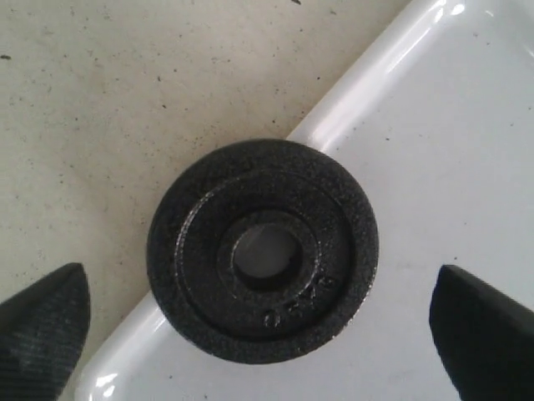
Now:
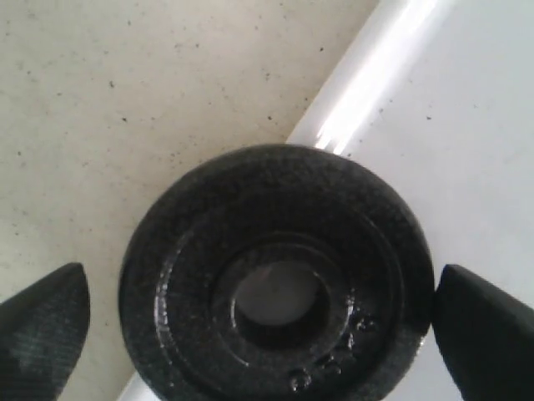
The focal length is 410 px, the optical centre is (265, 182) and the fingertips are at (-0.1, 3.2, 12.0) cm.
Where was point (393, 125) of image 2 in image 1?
[362, 141]
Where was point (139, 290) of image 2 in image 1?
[168, 228]
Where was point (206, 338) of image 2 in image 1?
[208, 275]
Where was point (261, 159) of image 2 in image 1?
[270, 146]
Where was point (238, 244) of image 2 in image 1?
[243, 206]
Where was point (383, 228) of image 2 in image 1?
[347, 210]
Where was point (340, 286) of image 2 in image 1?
[312, 249]
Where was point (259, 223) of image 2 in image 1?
[262, 193]
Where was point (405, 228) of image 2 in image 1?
[363, 211]
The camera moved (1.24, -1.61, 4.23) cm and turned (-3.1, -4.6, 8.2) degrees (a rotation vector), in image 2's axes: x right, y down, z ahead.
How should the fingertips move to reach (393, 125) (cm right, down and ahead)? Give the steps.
In image 1: (362, 141)
Lens distortion: small
With the camera's turn undone = (362, 141) rotated by (3.1, 4.6, -8.2) degrees = (390, 101)
Parallax in y = 101 − 125 = -24 px
Pixels from centre = 101 − 182 = -81 px
Depth = (focal length × move down − pixels from centre × move ahead) ÷ parallax = (410 × (-1.61) − (-81) × 4.23) ÷ (-24) = (-660.1 − (-342.63)) ÷ (-24) = -317.47 ÷ (-24) = 13.2 cm
Right of the camera = (x − centre x) × depth ÷ focal length = (393 − 265) × 13.2 ÷ 410 = 4.1 cm
Down from the camera = (y − centre y) × depth ÷ focal length = (125 − 182) × 13.2 ÷ 410 = -1.8 cm
From the fingertips = (right, down, depth) − fingertips = (4.1, -1.8, 13.2) − (-0.1, 3.2, 12.0) = (4.2, -5.0, 1.2) cm
Between the fingers? no
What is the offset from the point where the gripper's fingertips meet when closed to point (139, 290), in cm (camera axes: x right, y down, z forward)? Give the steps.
In image 1: (168, 228)
Lens distortion: small
With the camera's turn undone = (168, 228) rotated by (3.1, 4.6, -8.2) degrees = (208, 216)
Parallax in y = 216 − 290 = -74 px
Pixels from centre = 216 − 182 = 34 px
Depth = (focal length × move down − pixels from centre × move ahead) ÷ parallax = (410 × (-1.61) − 34 × 4.23) ÷ (-74) = (-660.1 − 143.82) ÷ (-74) = -803.92 ÷ (-74) = 10.9 cm
Right of the camera = (x − centre x) × depth ÷ focal length = (139 − 265) × 10.9 ÷ 410 = -3.3 cm
Down from the camera = (y − centre y) × depth ÷ focal length = (290 − 182) × 10.9 ÷ 410 = 2.9 cm
From the fingertips = (right, down, depth) − fingertips = (-3.3, 2.9, 10.9) − (-0.1, 3.2, 12.0) = (-3.2, -0.3, -1.1) cm
Between the fingers? maybe
